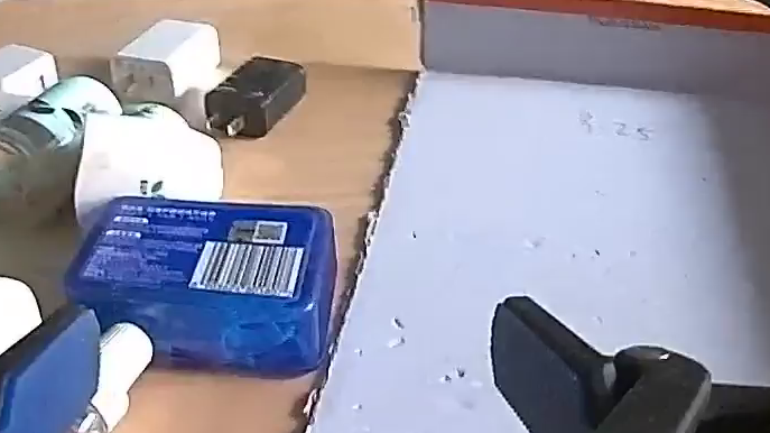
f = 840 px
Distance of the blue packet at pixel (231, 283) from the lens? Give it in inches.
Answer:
About 10.0 inches
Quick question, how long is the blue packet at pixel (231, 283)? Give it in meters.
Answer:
About 0.085 meters
